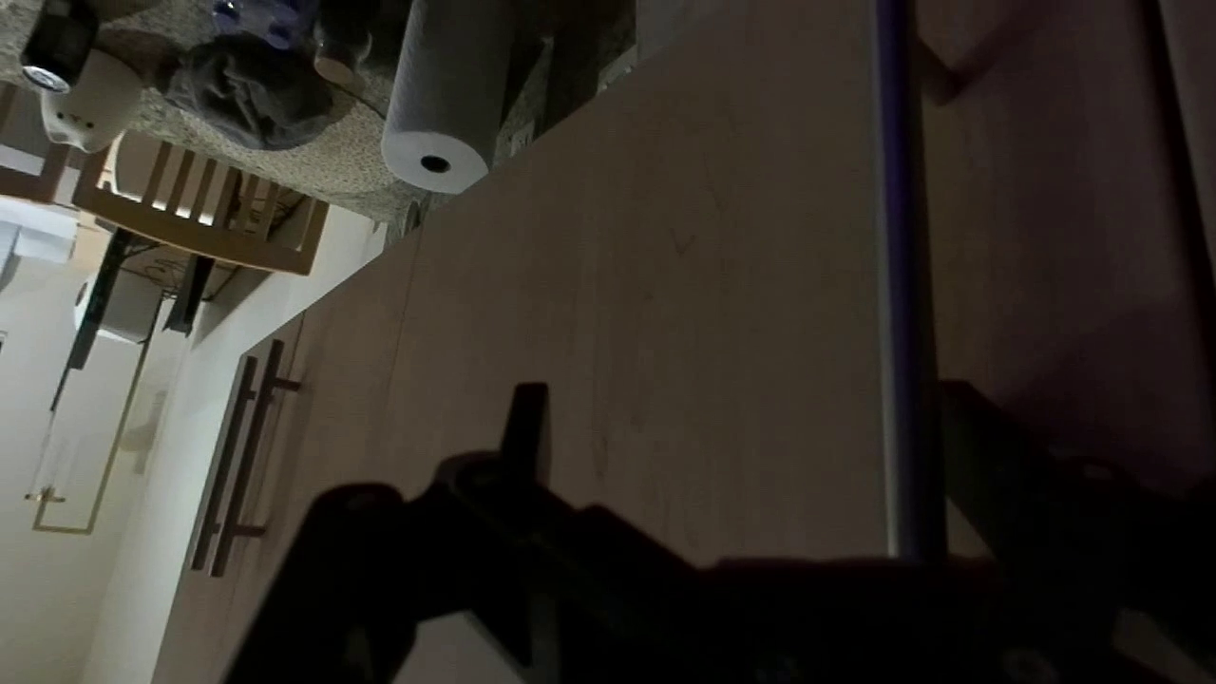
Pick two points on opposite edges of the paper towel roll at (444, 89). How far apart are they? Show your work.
True span ≈ 14.9 cm
Opposite edges: (394, 80), (501, 101)
Apparent span = √((501 − 394)² + (101 − 80)²) = 109 px
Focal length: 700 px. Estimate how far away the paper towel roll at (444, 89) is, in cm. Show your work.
Depth = focal length × true span / apparent span = 700 × 14.9 / 109 = 95.7 cm
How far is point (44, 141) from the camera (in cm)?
142.1
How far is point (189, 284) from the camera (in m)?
2.744
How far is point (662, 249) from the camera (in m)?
0.270
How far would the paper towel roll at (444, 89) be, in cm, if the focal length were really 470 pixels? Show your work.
Depth = focal length × true span / apparent span = 470 × 14.9 / 109 = 64.2 cm
